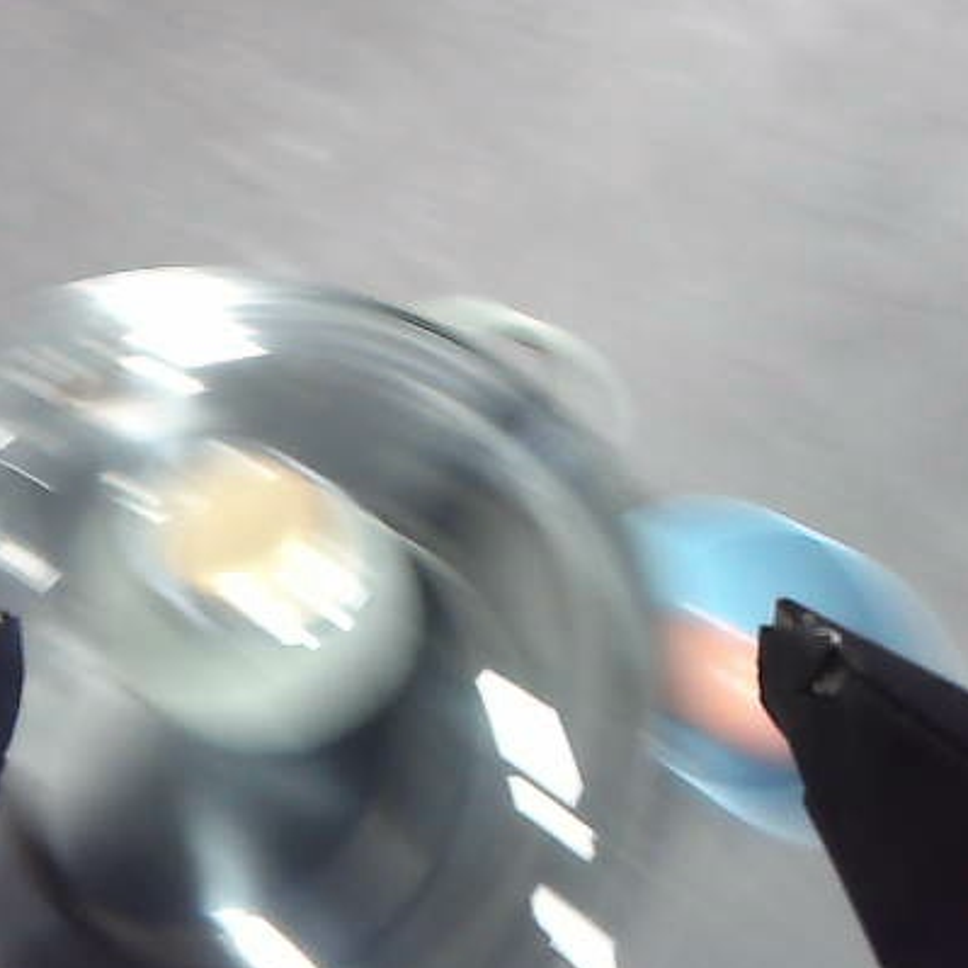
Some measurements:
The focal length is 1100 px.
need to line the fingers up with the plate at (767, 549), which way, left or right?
right

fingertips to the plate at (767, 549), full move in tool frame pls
14.0 centimeters to the right / 12.3 centimeters down / 27.1 centimeters forward.

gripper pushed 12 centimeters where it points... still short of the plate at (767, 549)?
Yep.

